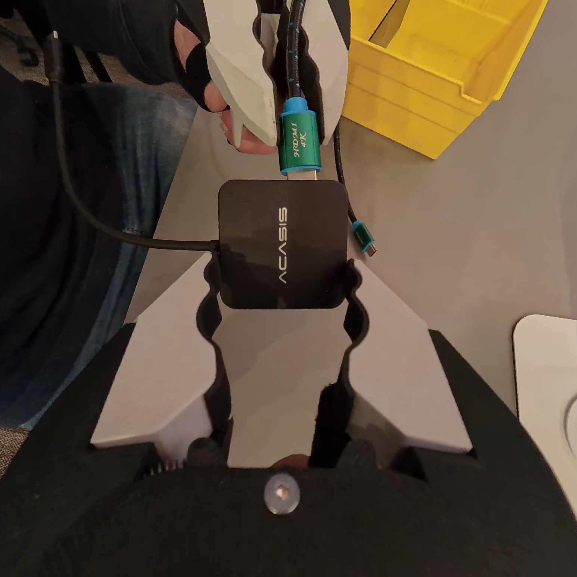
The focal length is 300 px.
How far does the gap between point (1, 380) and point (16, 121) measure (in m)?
0.249

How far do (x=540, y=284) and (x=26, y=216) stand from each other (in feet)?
1.741

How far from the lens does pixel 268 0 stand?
0.172 m

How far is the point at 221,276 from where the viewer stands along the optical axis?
0.456ft

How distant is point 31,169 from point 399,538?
36.8cm

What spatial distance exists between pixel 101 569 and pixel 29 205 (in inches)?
12.98

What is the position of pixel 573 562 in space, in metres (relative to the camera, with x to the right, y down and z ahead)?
(0.043, 0.042, 0.047)

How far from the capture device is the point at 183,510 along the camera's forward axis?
47 millimetres

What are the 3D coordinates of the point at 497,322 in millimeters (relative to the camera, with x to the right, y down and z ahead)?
(225, 37, 331)

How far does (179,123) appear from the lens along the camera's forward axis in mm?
404

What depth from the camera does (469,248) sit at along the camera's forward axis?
1.160ft

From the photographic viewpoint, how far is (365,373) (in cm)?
7.7

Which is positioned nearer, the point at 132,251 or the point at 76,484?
the point at 76,484

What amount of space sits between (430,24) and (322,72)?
0.417m

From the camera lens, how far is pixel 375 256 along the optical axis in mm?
344

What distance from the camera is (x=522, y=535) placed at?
0.050m

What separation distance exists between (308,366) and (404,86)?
0.307 metres

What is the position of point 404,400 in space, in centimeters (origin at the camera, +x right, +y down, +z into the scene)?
(2.7, 2.6, 7.0)

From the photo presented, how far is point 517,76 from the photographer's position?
0.432 m
